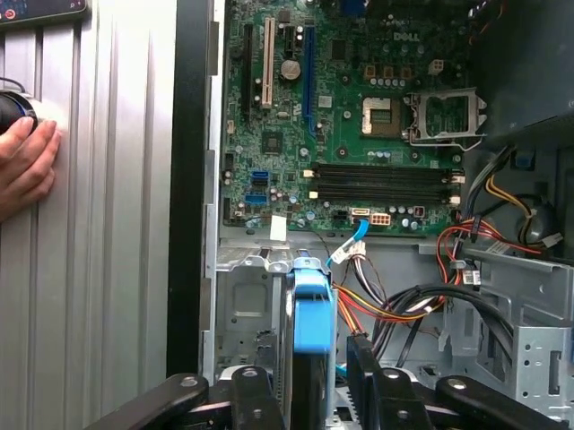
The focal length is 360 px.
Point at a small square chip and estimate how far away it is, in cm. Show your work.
Pixel: (272, 139)
Edges: (272, 132), (272, 154)
Size in the image = 154 - 132 = 22 px
Actual size ≈ 2.3 cm
Distance from the camera = focal length · actual size / size in the image = 360 · 2.3 / 22 = 37.6 cm
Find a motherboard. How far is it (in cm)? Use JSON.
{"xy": [350, 100], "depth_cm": 36.0}
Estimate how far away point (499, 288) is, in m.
0.297
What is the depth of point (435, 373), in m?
0.376
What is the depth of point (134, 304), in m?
0.378
